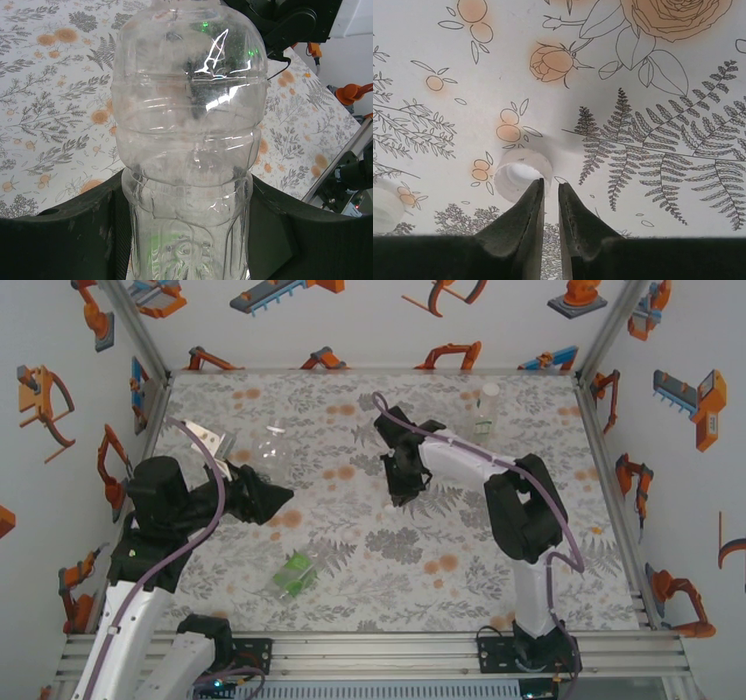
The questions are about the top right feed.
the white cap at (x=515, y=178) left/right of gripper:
Left
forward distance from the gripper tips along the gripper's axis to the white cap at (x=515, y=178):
0.7 in
